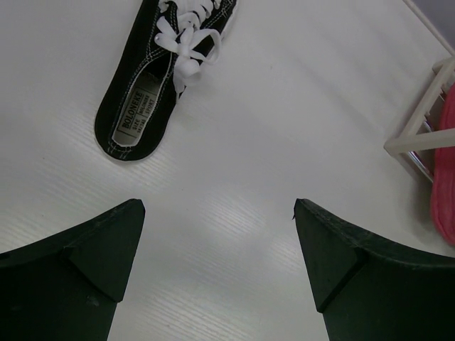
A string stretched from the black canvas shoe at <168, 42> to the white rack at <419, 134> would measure 33.4 cm.
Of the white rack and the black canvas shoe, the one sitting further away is the white rack.
